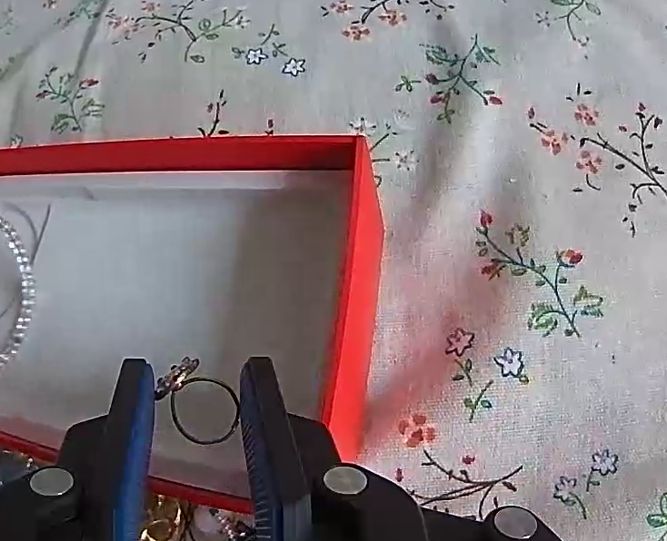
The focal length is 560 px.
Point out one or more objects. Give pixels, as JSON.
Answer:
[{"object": "thin dark ring", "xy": [204, 412]}, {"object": "clear beaded bracelet", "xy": [20, 255]}, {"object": "red box", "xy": [365, 267]}]

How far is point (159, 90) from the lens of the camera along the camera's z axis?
224 mm

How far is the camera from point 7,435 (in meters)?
0.127

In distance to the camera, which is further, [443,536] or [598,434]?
[598,434]

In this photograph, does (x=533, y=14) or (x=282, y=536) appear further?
(x=533, y=14)

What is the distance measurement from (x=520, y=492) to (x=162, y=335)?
119mm

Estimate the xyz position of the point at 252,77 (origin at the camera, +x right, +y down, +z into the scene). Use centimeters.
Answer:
(-3.2, -7.9, 22.0)

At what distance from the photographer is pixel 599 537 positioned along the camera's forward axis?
14.7 centimetres

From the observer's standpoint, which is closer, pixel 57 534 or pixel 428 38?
pixel 57 534

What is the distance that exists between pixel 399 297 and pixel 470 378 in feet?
0.118

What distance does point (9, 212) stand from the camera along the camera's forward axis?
0.177 m

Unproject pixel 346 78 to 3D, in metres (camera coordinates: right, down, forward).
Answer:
(0.007, -0.076, 0.215)

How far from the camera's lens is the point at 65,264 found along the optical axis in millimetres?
165

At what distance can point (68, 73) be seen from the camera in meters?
0.241

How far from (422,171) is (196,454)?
124mm

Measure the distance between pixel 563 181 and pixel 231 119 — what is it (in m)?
0.130

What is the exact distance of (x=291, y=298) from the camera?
145 mm

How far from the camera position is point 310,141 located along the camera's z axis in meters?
0.141
